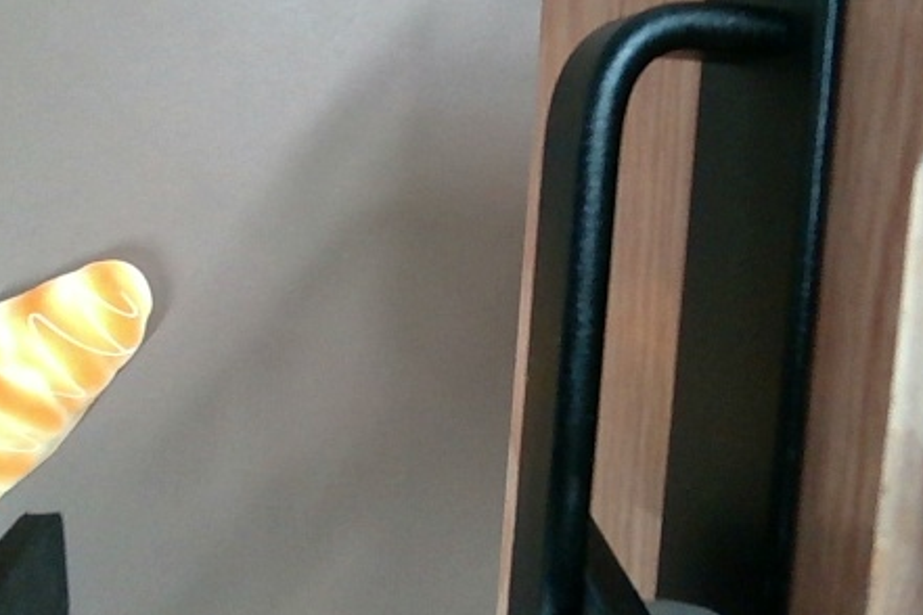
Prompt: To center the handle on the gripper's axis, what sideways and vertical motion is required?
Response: Right by 7.3 centimetres and up by 8.7 centimetres.

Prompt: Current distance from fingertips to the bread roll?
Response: 20.2 centimetres.

